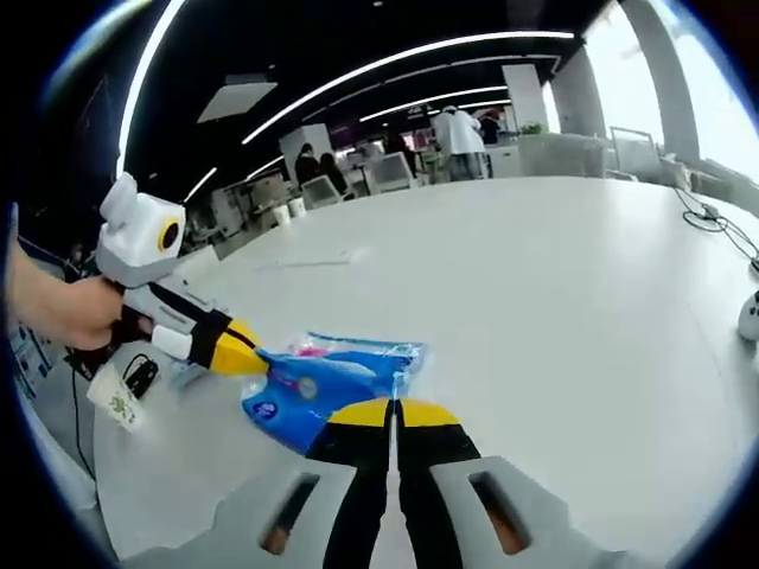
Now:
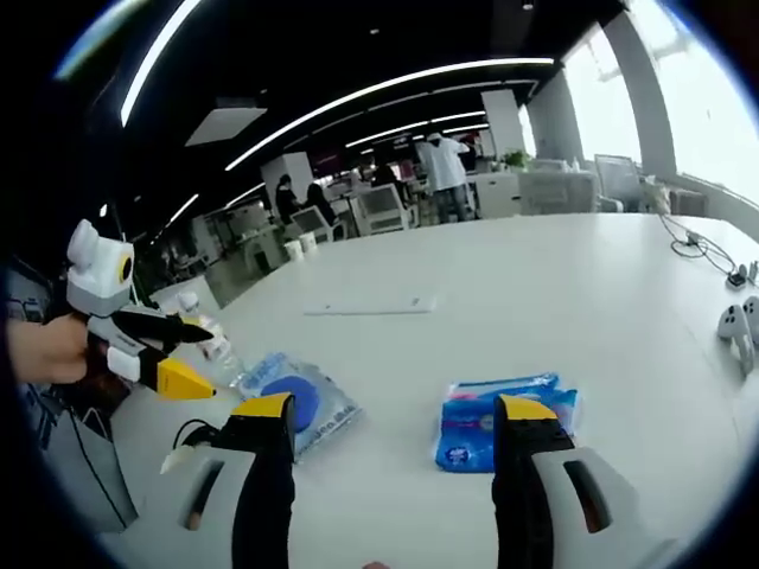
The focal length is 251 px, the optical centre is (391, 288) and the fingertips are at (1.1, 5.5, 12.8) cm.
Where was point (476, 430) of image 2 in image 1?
[293, 391]
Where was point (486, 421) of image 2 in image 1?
[304, 385]
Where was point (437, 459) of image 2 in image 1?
[245, 408]
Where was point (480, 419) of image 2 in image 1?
[299, 380]
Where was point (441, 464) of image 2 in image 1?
[250, 414]
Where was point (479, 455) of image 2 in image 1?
[285, 417]
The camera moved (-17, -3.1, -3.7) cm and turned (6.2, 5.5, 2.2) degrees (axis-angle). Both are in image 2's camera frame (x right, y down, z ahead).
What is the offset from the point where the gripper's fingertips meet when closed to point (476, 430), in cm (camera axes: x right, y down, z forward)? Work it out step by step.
Match in image 1: (293, 391)
Lens distortion: too large to triangulate
Estimated depth ≈ 19.7 cm
Right of the camera ≈ 7.9 cm
Down from the camera ≈ 13.2 cm
Offset = (right, down, depth) - fingertips = (7.9, 13.2, 19.7) - (1.1, 5.5, 12.8) = (6.8, 7.7, 6.9) cm
Would the fingertips close on that exact spot? no
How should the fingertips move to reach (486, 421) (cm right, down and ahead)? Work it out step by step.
Match in image 1: (304, 385)
Lens distortion: too large to triangulate
Estimated depth ≈ 19.7 cm
Right of the camera ≈ 8.8 cm
Down from the camera ≈ 12.3 cm
Offset = (right, down, depth) - fingertips = (8.8, 12.3, 19.7) - (1.1, 5.5, 12.8) = (7.7, 6.8, 6.9) cm
Would the fingertips close on that exact spot? no
